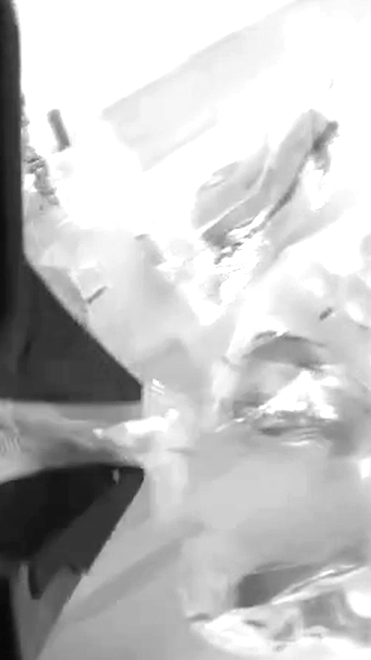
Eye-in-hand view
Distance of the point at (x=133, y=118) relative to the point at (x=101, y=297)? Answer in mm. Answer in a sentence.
The point at (x=101, y=297) and the point at (x=133, y=118) are 54 millimetres apart.
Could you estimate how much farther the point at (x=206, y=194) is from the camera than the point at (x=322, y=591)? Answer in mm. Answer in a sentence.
With the point at (x=322, y=591) set to zero depth, the point at (x=206, y=194) sits at 30 millimetres.
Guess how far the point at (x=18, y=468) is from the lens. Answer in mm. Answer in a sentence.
The point at (x=18, y=468) lies at roughly 119 millimetres from the camera.
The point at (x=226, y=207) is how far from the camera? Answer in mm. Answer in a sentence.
From the lens, the point at (x=226, y=207) is about 137 millimetres away.
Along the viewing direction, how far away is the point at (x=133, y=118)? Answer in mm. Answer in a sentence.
The point at (x=133, y=118) lies at roughly 148 millimetres from the camera.
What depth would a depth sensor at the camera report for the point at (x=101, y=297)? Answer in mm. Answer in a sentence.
From the look of it, the point at (x=101, y=297) is 134 millimetres from the camera.
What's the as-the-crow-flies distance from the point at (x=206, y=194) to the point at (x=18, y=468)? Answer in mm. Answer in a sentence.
The segment joining the point at (x=206, y=194) and the point at (x=18, y=468) has a length of 88 millimetres.
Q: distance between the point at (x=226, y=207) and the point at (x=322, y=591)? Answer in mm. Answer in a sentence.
Between the point at (x=226, y=207) and the point at (x=322, y=591), the distance is 103 millimetres.
